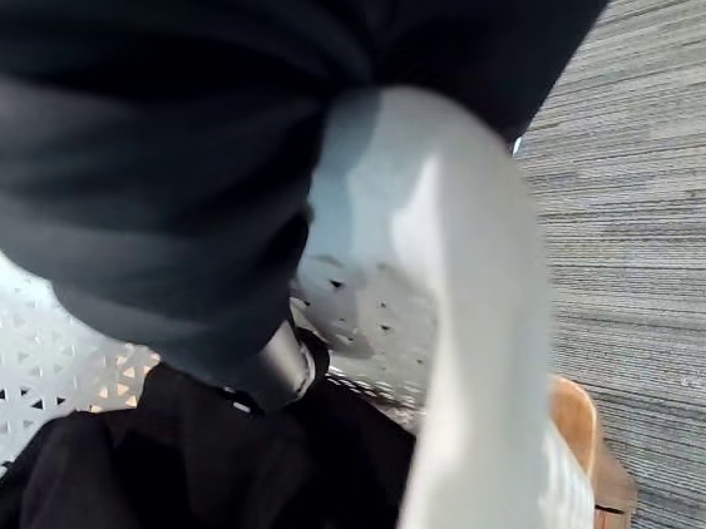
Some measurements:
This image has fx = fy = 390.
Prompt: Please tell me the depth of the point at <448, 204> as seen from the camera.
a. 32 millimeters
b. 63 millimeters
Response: b

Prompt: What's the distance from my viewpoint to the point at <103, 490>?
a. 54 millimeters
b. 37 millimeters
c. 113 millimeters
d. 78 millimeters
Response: c

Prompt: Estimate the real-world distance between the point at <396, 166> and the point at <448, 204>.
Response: 10 millimeters

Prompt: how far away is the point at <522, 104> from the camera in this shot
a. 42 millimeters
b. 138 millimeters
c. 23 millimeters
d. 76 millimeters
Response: d

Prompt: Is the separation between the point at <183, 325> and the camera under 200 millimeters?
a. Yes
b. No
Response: a

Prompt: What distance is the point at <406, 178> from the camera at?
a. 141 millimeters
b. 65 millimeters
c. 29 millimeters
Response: b

